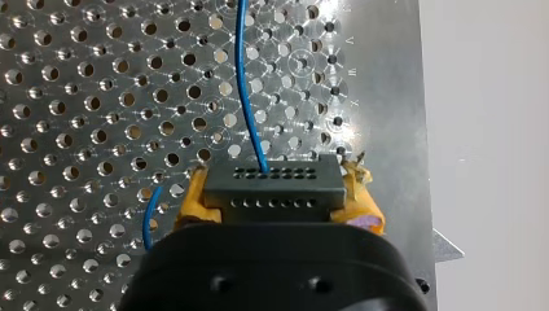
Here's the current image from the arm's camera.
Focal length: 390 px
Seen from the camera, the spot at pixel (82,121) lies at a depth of 23.8 centimetres.
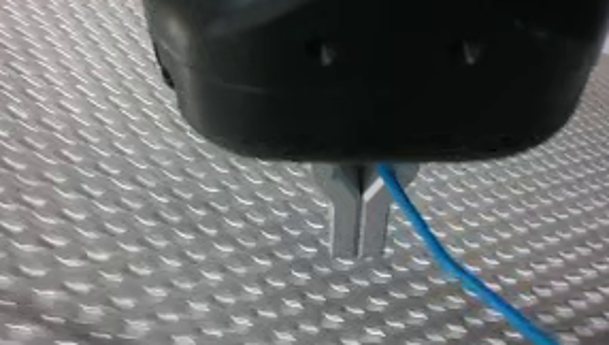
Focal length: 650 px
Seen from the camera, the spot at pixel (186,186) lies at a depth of 35.0 centimetres.
